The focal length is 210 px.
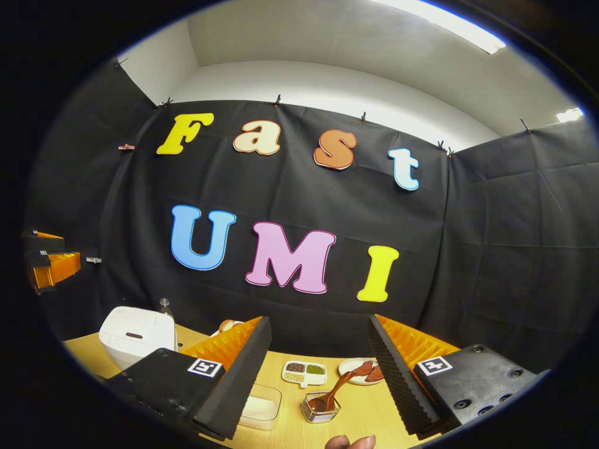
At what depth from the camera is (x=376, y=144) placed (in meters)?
0.975

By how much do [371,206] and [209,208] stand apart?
765 mm

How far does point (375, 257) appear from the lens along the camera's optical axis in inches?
33.68

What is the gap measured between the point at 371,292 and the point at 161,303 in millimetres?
864

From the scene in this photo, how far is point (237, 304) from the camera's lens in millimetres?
814

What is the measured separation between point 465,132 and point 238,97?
2.019m

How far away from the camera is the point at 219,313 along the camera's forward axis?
2.640 feet

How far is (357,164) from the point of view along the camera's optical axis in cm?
94.6

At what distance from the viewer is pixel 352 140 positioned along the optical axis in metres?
0.965

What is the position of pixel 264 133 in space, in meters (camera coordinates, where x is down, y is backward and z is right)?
(-0.534, -0.935, -0.190)

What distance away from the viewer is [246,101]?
3.104 feet

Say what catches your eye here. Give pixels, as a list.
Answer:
- small clear chopstick holder (320, 406)
- wooden table (355, 411)

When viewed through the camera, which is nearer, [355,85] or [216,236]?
[216,236]

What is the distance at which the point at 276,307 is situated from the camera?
81.5 centimetres

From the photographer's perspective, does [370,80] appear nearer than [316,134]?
No

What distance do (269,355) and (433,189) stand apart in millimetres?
1261

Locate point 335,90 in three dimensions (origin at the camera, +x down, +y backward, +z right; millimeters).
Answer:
(-1157, -1177, 239)

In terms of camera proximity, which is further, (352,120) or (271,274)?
(352,120)
